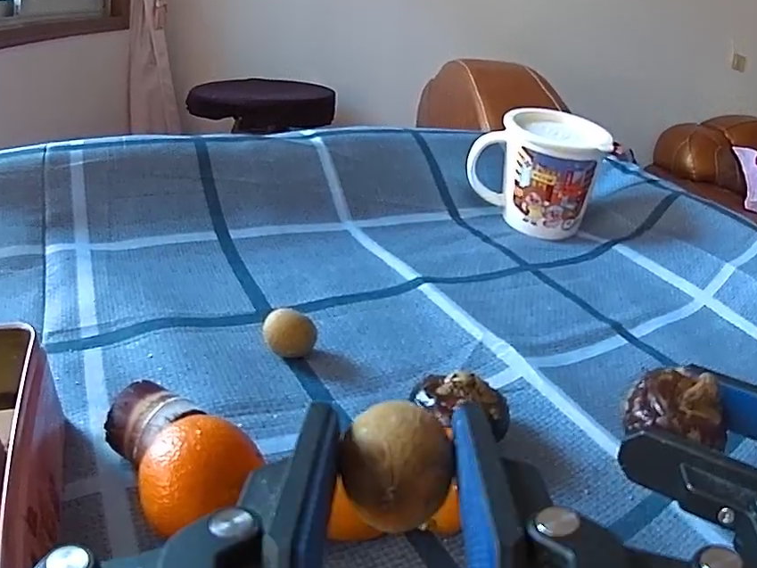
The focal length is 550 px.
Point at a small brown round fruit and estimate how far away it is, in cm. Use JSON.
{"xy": [398, 453], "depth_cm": 11.3}
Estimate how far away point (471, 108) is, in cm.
142.9
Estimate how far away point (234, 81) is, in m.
2.18
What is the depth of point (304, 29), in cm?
229.7
